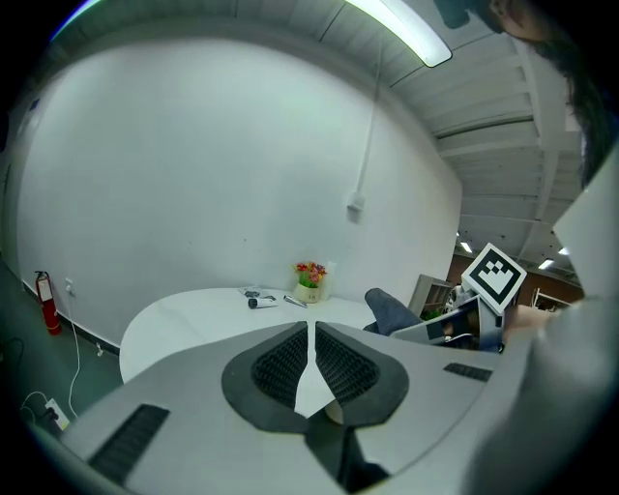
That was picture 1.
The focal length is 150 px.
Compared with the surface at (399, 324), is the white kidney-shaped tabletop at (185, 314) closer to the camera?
No

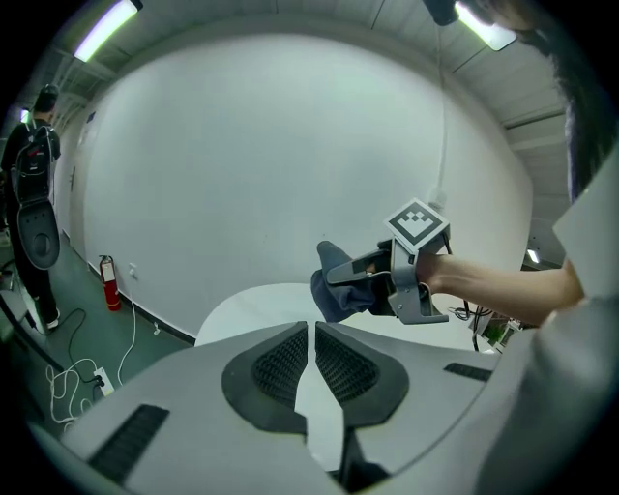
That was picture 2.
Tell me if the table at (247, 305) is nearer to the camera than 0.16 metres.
No

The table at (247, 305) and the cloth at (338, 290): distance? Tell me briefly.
It comes to 0.294 metres.

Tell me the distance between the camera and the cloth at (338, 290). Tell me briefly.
Looks like 0.216 metres.

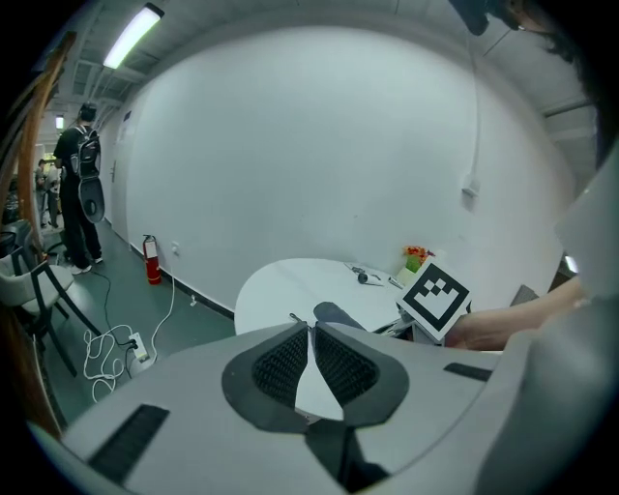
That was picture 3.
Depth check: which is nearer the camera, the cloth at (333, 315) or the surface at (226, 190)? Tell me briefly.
That's the cloth at (333, 315).

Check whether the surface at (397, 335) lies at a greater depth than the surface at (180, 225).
No

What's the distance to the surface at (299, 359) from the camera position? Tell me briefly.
Depth: 0.091 metres.

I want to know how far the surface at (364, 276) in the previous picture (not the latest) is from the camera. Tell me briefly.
It's roughly 0.194 metres from the lens.

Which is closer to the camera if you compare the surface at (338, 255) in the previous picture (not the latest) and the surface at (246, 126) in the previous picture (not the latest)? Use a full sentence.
The surface at (338, 255) in the previous picture (not the latest) is closest.

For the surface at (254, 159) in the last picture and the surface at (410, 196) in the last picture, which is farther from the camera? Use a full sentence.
The surface at (254, 159) in the last picture is more distant.

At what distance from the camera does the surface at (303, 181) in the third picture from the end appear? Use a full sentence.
The surface at (303, 181) in the third picture from the end sits about 0.690 metres away.

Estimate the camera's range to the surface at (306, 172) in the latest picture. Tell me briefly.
0.637 metres, roughly.

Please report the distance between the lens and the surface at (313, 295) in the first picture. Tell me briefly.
Estimated at 0.691 metres.

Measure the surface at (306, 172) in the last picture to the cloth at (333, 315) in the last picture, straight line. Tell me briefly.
About 0.629 metres apart.

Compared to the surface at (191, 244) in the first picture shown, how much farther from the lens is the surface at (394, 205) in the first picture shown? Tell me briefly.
I'd say 0.399 metres.

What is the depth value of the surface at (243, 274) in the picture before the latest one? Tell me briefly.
Around 0.668 metres.

